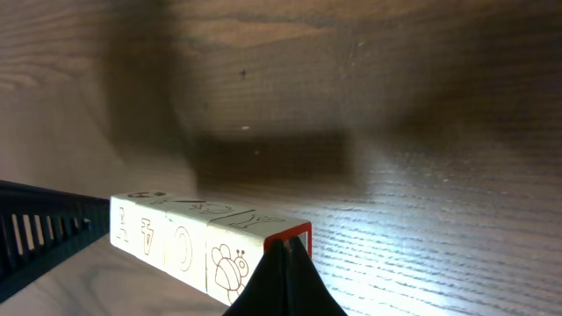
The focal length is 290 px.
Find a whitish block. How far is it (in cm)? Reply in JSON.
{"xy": [190, 211], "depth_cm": 12.5}
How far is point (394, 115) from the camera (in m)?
0.141
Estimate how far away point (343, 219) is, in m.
0.158
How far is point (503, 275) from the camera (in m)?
0.124
